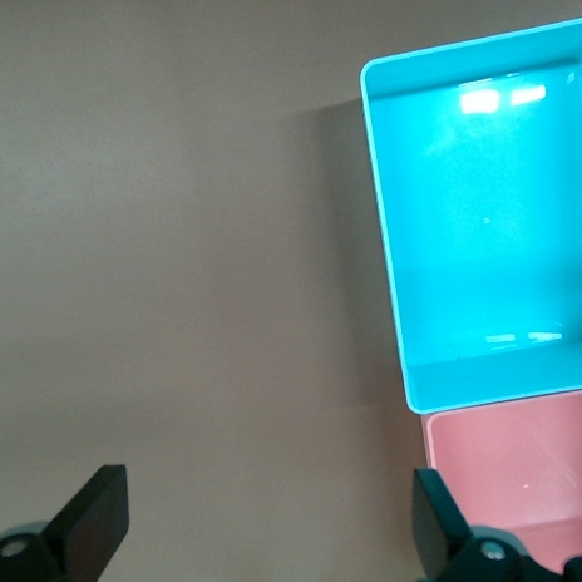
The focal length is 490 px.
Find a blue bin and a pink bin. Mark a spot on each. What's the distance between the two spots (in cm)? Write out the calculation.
Blue bin: pixel (513, 141), depth ≈ 50.3 cm
Pink bin: pixel (575, 470), depth ≈ 57.6 cm
Offset in the image plane ≈ 38.5 cm
Depth offset = 57.6 - 50.3 = 7.3 cm
Distance = sqrt(offset in the image plane^2 + depth offset^2) = sqrt(38.5^2 + 7.3^2) = 39.2 cm
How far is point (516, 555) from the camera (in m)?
0.104
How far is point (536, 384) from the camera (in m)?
0.464
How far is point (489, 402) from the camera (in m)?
0.454
